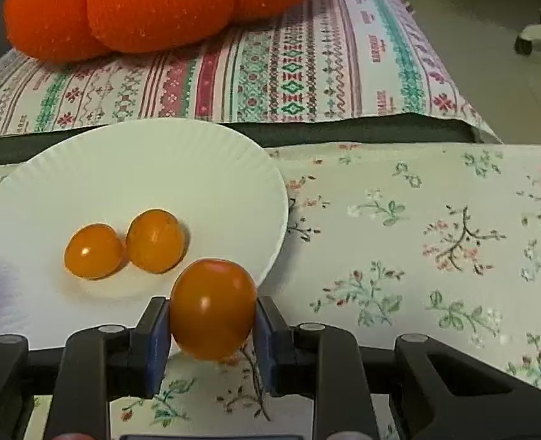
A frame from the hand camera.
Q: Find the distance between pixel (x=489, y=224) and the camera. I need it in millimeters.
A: about 289 mm
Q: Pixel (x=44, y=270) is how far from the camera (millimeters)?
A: about 277 mm
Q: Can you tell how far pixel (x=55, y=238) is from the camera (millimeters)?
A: about 298 mm
